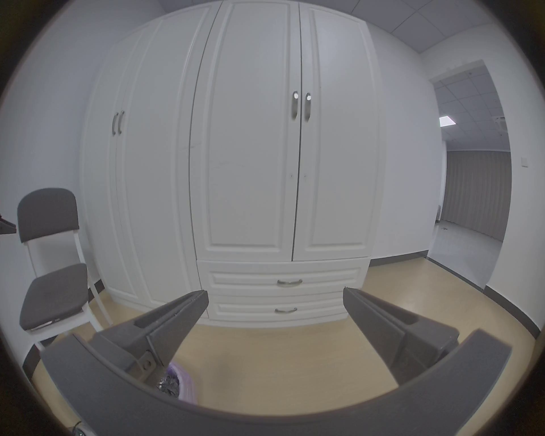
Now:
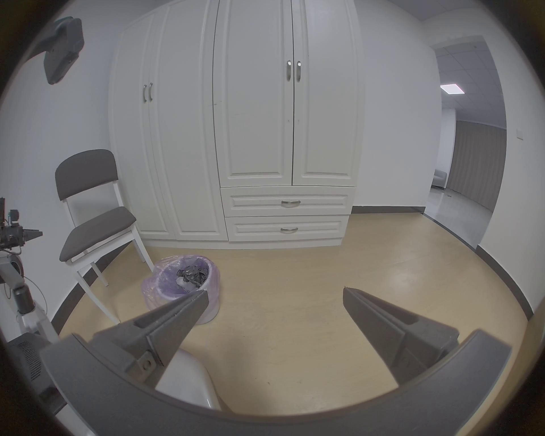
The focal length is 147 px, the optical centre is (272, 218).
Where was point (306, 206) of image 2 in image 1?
[309, 285]
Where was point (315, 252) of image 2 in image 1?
[317, 331]
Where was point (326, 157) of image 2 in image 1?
[338, 224]
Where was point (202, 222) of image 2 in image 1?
[175, 294]
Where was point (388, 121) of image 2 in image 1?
[393, 166]
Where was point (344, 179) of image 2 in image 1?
[358, 249]
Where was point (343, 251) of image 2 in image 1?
[350, 326]
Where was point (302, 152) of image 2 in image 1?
[308, 219]
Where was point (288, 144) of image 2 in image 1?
[290, 208]
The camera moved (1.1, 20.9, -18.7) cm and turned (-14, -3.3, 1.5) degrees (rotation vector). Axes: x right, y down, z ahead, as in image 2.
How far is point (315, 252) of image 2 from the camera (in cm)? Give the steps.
Match in image 1: (317, 331)
Lens distortion: too large to triangulate
Estimated depth ≈ 97.7 cm
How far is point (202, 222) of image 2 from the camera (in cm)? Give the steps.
Match in image 1: (175, 294)
Lens distortion: too large to triangulate
Estimated depth ≈ 89.0 cm
